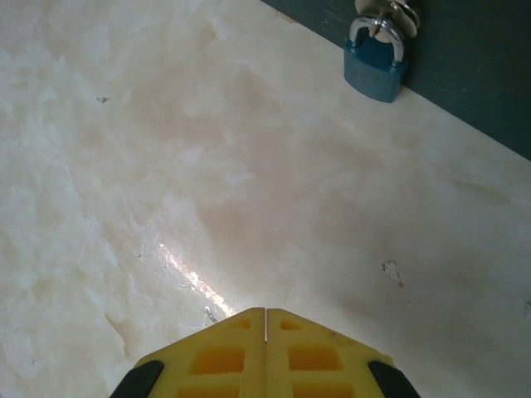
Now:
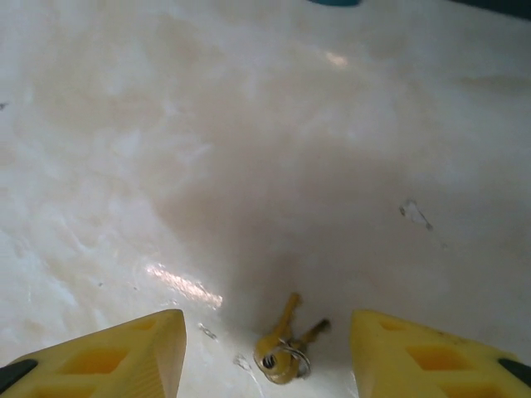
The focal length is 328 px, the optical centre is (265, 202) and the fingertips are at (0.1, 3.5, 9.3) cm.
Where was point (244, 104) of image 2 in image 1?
[287, 151]
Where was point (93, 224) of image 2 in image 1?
[147, 208]
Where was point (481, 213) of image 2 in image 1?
[444, 286]
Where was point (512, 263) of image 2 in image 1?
[457, 329]
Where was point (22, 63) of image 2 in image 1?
[128, 72]
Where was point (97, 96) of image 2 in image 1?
[177, 113]
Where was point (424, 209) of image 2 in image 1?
[401, 271]
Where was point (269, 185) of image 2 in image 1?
[289, 218]
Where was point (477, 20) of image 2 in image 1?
[480, 141]
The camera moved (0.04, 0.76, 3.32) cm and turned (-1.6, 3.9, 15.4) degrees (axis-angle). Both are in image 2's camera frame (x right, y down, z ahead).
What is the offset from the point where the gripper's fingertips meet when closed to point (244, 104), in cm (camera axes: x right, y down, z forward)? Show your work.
Match in image 1: (287, 151)
Lens distortion: small
Corrected for the turn = (287, 151) rotated by (1.6, -3.9, -15.4) degrees = (249, 141)
Disparity in y = 141 − 104 = 37 px
Pixels from centre = 141 − 202 = -61 px
Depth = (focal length × move down − pixels from centre × move ahead) / disparity = (328 × 0.76 − (-61) × 3.32) / 37 = (249.28 − (-202.52)) / 37 = 451.8 / 37 = 12.2 cm
Right of the camera = (x − centre x) × depth / focal length = (244 − 265) × 12.2 / 328 = -0.8 cm
Down from the camera = (y − centre y) × depth / focal length = (104 − 202) × 12.2 / 328 = -3.6 cm
From the fingertips = (right, down, depth) − fingertips = (-0.8, -3.6, 12.2) − (0.1, 3.5, 9.3) = (-0.9, -7.1, 2.9) cm
Between the fingers? no
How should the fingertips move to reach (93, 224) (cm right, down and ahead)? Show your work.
Match in image 1: (147, 208)
Lens distortion: small
Corrected for the turn = (147, 208) rotated by (1.6, -3.9, -15.4) degrees = (126, 234)
Disparity in x = 126 − 93 = 33 px
Pixels from centre = 126 − 265 = -139 px
Depth = (focal length × move right − pixels from centre × move ahead) / disparity = (328 × 0.04 − (-139) × 3.32) / 33 = (13.12 − (-461.48)) / 33 = 474.6 / 33 = 14.4 cm
Right of the camera = (x − centre x) × depth / focal length = (93 − 265) × 14.4 / 328 = -7.6 cm
Down from the camera = (y − centre y) × depth / focal length = (224 − 202) × 14.4 / 328 = 1.0 cm
From the fingertips = (right, down, depth) − fingertips = (-7.6, 1.0, 14.4) − (0.1, 3.5, 9.3) = (-7.7, -2.5, 5.1) cm
Between the fingers? no
